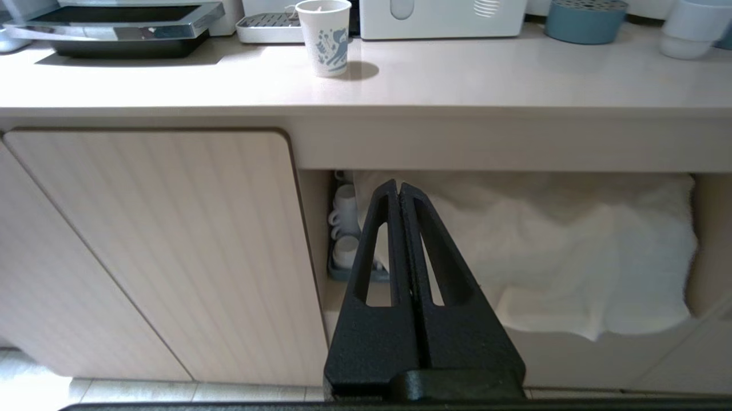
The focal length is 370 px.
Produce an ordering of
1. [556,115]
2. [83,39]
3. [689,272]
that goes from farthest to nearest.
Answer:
[689,272] → [83,39] → [556,115]

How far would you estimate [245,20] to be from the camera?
2.123 ft

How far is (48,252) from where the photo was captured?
2.249ft

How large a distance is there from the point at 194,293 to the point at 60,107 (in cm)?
40.8

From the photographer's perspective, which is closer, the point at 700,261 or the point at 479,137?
the point at 479,137

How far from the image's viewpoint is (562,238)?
742mm

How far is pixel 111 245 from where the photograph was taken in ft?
2.175

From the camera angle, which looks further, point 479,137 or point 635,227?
point 635,227

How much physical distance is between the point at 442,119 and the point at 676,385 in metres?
1.065

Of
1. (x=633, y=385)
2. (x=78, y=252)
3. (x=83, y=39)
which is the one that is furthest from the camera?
(x=633, y=385)

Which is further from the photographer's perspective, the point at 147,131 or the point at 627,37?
the point at 627,37

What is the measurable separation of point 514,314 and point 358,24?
658 millimetres

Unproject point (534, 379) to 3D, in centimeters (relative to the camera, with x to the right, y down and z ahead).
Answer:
(45.0, 45.9, 98.8)

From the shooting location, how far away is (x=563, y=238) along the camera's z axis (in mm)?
742

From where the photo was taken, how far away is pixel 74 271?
0.723 m

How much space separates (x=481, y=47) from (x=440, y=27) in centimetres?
7.8

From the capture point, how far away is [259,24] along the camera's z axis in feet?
2.077

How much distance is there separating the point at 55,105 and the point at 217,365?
738 mm

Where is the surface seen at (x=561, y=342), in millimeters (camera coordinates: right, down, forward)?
(449, 309, 850)

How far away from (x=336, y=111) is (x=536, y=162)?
0.946 feet

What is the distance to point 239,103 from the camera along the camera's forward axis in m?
0.480

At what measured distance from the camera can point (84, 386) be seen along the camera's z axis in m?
1.094

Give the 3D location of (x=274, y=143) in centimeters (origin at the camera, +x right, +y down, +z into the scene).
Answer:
(-12.5, -8.8, 50.1)
